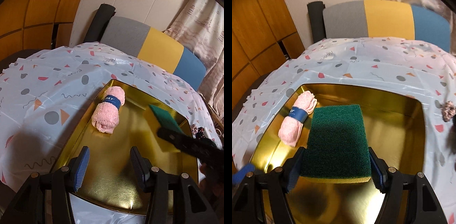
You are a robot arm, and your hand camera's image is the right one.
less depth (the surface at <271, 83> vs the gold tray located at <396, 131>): gold tray located at <396, 131>
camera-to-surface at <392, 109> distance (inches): 8.1
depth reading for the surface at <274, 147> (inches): 7.6
